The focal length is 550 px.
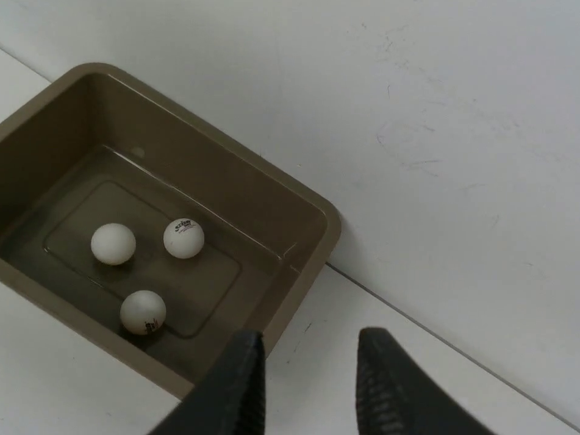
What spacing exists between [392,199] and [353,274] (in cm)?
13.6

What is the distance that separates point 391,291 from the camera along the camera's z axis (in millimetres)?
576

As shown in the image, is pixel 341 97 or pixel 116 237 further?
pixel 116 237

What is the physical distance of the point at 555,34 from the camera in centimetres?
31.9

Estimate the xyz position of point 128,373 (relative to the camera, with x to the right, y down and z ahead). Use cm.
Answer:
(-14.4, 13.9, 49.5)

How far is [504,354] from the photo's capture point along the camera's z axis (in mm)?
551

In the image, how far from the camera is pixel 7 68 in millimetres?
626

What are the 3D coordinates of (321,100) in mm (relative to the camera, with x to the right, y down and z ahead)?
(25, -94, 443)

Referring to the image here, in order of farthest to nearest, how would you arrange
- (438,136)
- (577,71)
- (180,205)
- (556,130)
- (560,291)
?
(180,205) > (560,291) > (438,136) > (556,130) > (577,71)

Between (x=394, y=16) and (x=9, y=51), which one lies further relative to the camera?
(x=9, y=51)

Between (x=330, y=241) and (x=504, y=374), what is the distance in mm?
246

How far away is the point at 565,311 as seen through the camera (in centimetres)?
46.4

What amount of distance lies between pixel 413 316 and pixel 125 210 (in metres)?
0.321

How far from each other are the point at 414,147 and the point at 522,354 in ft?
0.827

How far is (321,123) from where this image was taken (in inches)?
18.14

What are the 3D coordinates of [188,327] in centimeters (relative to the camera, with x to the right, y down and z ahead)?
(-9.5, 10.4, 52.0)

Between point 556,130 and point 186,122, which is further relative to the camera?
point 186,122

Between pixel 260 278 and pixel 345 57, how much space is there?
25.0 centimetres

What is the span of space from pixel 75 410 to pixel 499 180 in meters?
0.392

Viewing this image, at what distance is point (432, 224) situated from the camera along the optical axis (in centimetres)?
47.5

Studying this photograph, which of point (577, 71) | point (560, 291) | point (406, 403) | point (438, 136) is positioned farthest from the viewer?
point (560, 291)

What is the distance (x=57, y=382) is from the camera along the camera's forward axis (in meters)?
0.478

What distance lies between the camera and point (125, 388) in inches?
19.25
